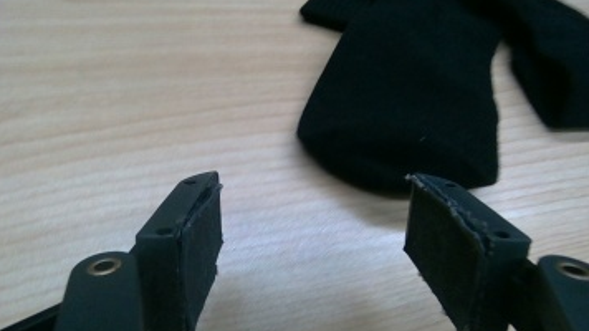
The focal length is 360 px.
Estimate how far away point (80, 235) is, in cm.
12.6
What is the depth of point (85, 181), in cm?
13.8
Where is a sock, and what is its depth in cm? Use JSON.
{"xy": [399, 118], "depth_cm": 14.4}
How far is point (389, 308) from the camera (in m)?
0.119
